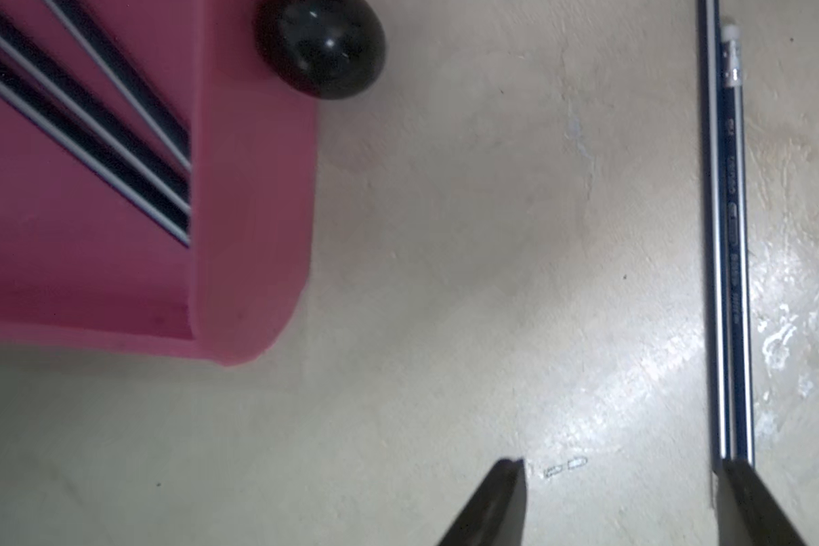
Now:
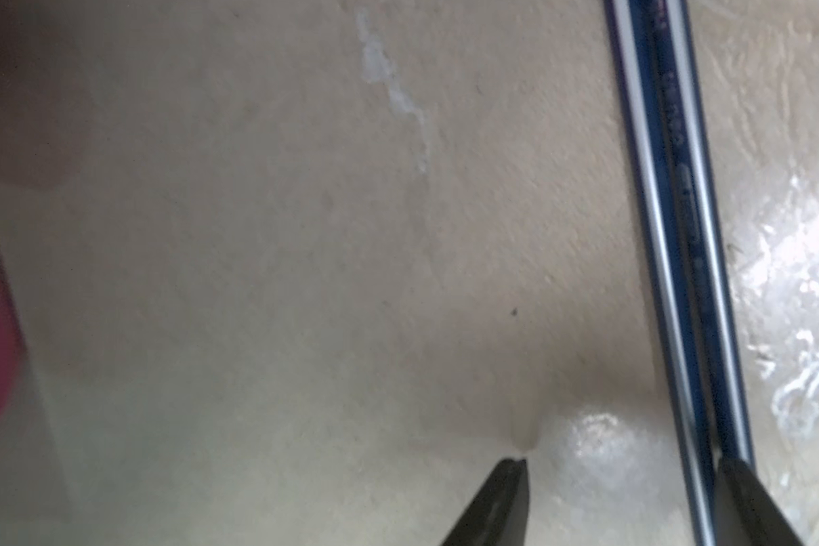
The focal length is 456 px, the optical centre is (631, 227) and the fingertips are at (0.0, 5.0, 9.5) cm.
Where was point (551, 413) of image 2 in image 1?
[635, 341]
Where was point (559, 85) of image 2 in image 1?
[670, 153]
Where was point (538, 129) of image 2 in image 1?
[656, 175]
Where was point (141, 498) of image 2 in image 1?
[355, 379]
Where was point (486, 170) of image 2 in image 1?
[623, 193]
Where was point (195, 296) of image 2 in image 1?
[432, 246]
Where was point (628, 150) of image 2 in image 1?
[704, 191]
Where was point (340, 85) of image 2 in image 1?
[551, 137]
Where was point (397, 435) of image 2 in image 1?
[538, 348]
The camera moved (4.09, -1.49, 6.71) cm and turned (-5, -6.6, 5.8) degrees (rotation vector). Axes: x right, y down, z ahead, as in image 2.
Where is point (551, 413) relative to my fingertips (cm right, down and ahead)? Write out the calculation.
Match in image 1: (635, 341)
Lens distortion: small
Without the rotation = (635, 341) rotated by (5, 6.6, -5.8) degrees = (697, 297)
Shift in x = 697 - 551 = 146 px
Pixels from centre = 697 - 631 = 66 px
Depth = (focal length * move right - pixels from centre * move ahead) / shift = (456 * 4.09 - 66 * 6.71) / 146 = (1865.04 - 442.86) / 146 = 1422.18 / 146 = 9.7 cm
Right of the camera: about -1.7 cm
Down from the camera: about 3.7 cm
From the fingertips = (right, down, depth) - fingertips = (-1.7, 3.7, 9.7) - (0.0, 5.0, 9.5) = (-1.7, -1.3, 0.2) cm
Between the fingers? maybe
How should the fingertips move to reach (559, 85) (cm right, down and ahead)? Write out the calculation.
Match in image 1: (670, 153)
Lens distortion: small
Without the rotation = (670, 153) rotated by (5, 6.6, -5.8) degrees = (715, 104)
Shift in x = 715 - 559 = 156 px
Pixels from centre = 715 - 631 = 84 px
Depth = (focal length * move right - pixels from centre * move ahead) / shift = (456 * 4.09 - 84 * 6.71) / 156 = (1865.04 - 563.64) / 156 = 1301.4 / 156 = 8.3 cm
Right of the camera: about -1.3 cm
Down from the camera: about -2.4 cm
From the fingertips = (right, down, depth) - fingertips = (-1.3, -2.4, 8.3) - (0.0, 5.0, 9.5) = (-1.3, -7.4, -1.2) cm
Between the fingers? no
